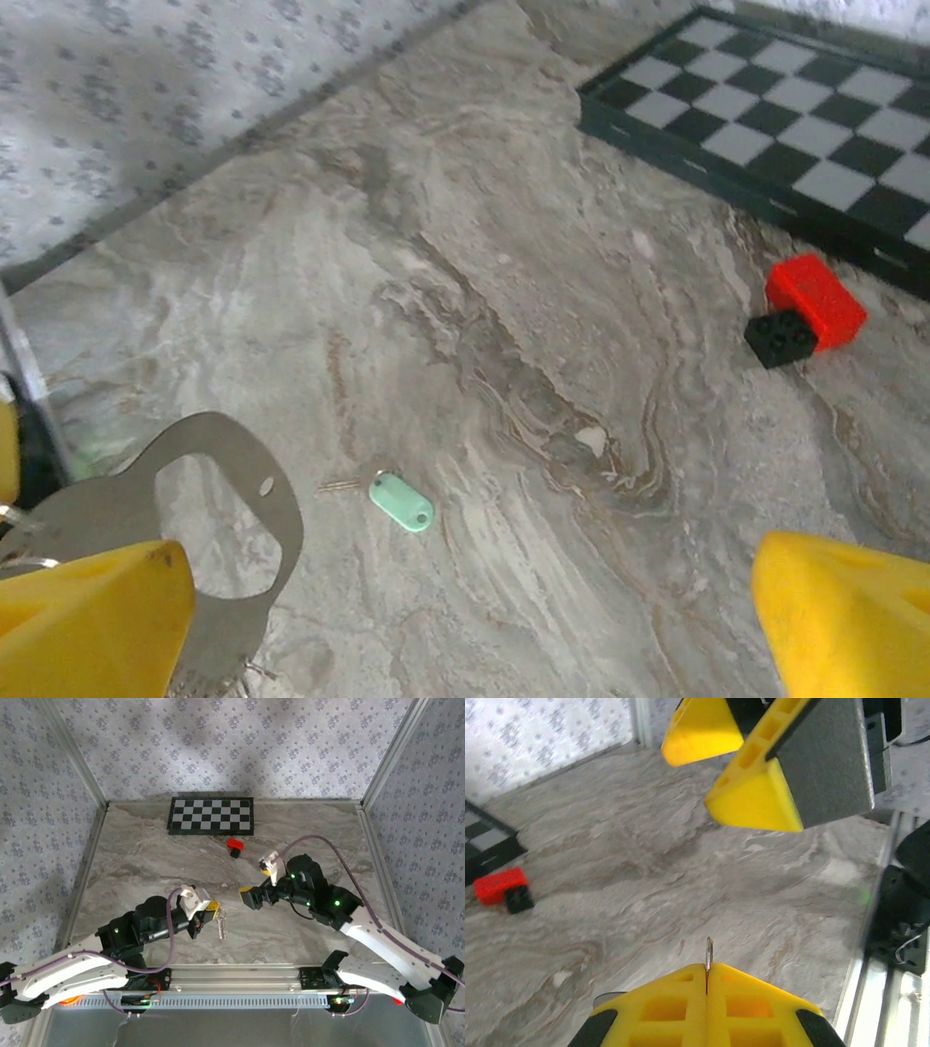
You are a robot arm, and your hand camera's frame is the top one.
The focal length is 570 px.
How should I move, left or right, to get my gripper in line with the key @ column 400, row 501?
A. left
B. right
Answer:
A
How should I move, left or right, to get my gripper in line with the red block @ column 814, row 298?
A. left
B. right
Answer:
B
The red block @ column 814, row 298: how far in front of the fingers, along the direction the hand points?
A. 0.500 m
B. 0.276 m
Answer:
B
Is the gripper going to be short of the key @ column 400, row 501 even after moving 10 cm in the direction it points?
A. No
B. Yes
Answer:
B
